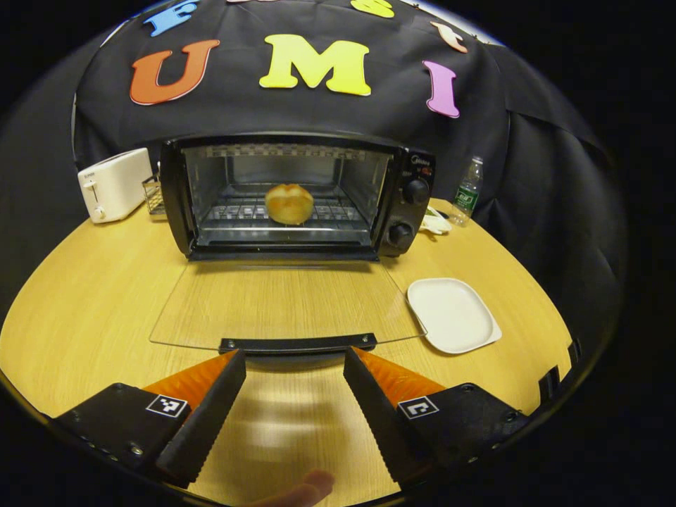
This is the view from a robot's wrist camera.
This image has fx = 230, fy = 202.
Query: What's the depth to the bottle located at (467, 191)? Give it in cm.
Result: roughly 45.9cm
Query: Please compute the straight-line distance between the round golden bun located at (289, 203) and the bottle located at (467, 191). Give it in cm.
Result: roughly 43.2cm
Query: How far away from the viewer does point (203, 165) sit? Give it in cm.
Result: roughly 25.3cm
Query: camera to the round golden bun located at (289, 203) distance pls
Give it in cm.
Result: roughly 28.0cm
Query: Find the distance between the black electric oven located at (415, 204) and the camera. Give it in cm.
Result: roughly 27.3cm
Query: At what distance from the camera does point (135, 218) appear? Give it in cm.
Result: roughly 33.7cm
